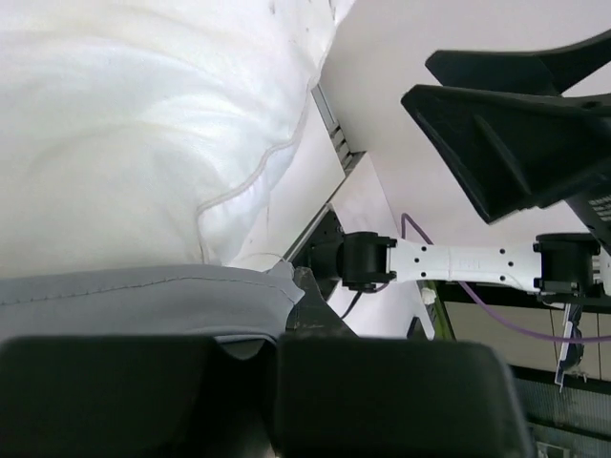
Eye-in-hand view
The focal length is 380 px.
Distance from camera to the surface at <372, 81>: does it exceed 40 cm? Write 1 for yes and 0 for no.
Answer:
1
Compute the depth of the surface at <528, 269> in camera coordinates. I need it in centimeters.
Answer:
48.3 cm
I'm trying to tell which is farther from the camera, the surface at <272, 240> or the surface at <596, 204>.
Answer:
the surface at <272, 240>
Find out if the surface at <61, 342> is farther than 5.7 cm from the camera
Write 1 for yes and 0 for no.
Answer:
0
